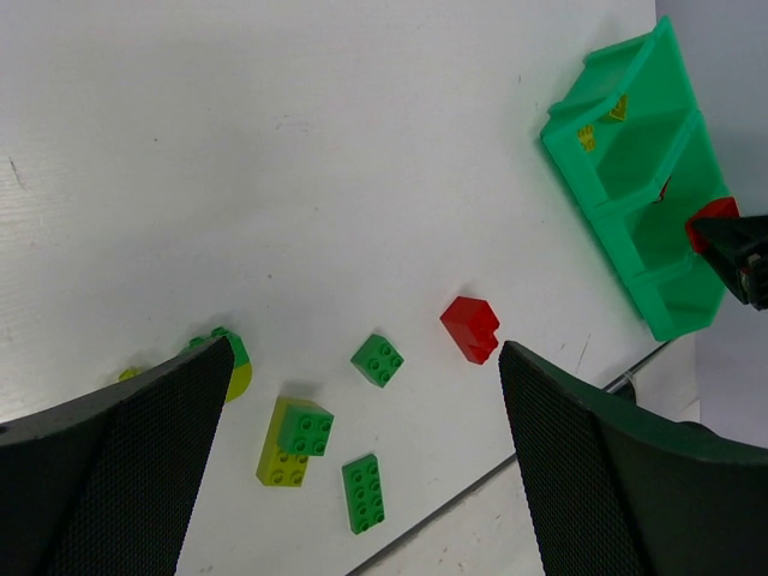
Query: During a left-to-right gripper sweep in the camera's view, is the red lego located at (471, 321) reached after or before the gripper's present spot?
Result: after
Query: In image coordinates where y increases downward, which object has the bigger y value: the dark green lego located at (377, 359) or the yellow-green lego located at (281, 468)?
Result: the yellow-green lego
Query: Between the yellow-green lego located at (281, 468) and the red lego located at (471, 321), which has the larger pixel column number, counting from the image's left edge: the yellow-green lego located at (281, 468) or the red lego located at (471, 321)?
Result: the red lego
